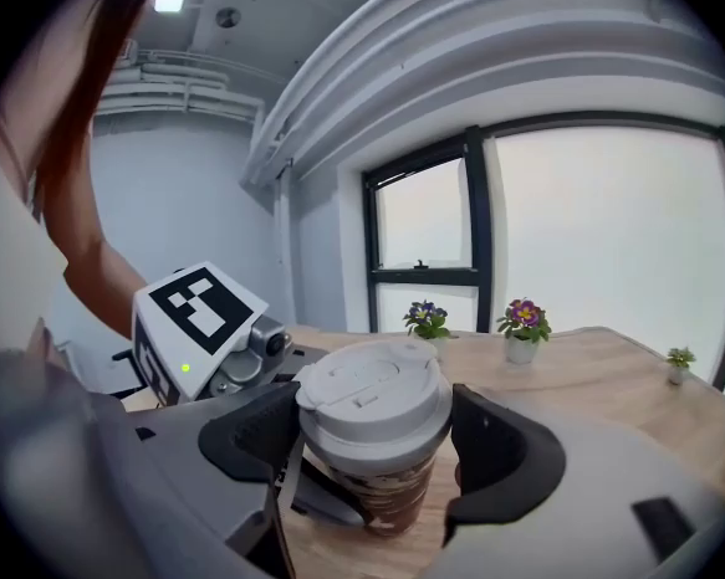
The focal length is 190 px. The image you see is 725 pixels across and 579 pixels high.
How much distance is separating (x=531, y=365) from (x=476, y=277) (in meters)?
0.728

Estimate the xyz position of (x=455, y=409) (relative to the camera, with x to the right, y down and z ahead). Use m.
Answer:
(0.043, 0.055, 0.071)

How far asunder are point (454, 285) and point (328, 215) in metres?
1.082

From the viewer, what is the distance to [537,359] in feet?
1.146

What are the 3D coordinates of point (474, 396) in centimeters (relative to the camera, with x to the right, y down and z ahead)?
(4.7, 4.5, 6.4)

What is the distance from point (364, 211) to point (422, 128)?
760 mm

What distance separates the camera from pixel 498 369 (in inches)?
13.99

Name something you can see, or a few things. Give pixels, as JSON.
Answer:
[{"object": "white lid", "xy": [372, 389]}]

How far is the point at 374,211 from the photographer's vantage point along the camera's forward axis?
147.5 cm

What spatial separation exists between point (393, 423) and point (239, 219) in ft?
7.427

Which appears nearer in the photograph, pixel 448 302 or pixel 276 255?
pixel 448 302

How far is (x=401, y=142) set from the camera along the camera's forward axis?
1.024 m

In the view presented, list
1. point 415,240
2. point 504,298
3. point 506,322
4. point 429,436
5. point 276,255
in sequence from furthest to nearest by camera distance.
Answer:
point 276,255 → point 415,240 → point 504,298 → point 506,322 → point 429,436

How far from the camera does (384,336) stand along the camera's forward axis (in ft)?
2.130

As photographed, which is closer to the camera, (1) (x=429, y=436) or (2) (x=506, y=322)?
(1) (x=429, y=436)

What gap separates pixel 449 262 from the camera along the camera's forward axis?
3.749ft

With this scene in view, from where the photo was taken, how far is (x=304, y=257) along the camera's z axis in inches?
73.43

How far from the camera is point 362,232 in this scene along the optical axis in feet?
4.920
